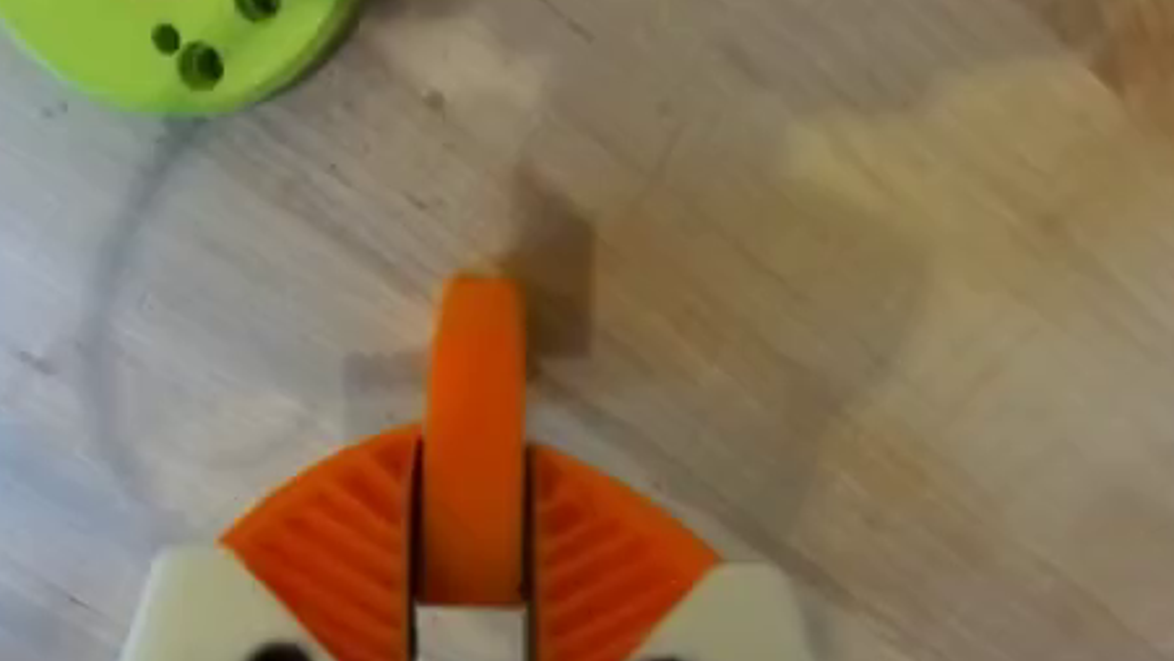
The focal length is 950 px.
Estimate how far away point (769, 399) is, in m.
0.252
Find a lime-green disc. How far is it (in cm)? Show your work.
Pixel: (191, 50)
Edge pixels: (22, 45), (331, 45)
Apparent size = 331 - 22 = 309 px
Physical size: about 6.7 cm
Distance from the camera = focal length * physical size / apparent size = 950 * 6.7 / 309 = 20.6 cm
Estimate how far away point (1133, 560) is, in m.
0.267
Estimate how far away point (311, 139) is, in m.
0.230
